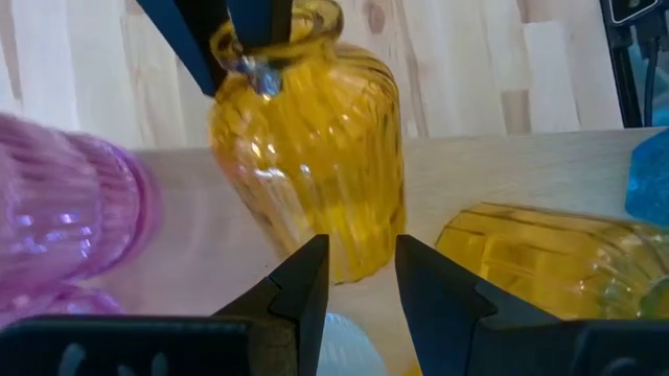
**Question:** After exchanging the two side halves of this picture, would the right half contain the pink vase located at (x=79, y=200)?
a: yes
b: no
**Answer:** a: yes

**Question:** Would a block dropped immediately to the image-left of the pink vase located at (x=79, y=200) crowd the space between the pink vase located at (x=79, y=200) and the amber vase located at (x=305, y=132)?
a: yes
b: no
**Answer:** b: no

